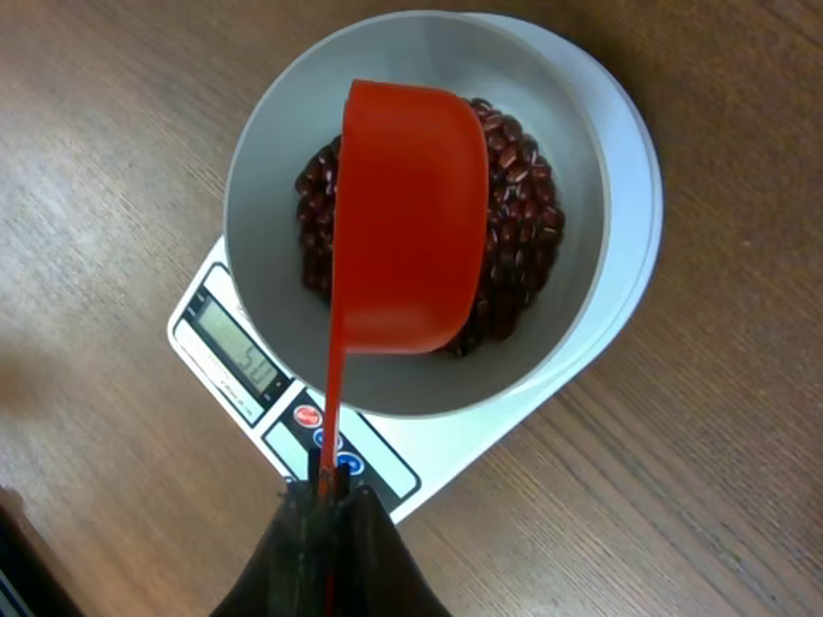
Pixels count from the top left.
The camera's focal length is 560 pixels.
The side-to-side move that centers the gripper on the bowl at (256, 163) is three centimetres left.
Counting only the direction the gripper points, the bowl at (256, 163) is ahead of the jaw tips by twelve centimetres.
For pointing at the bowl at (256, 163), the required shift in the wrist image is up.
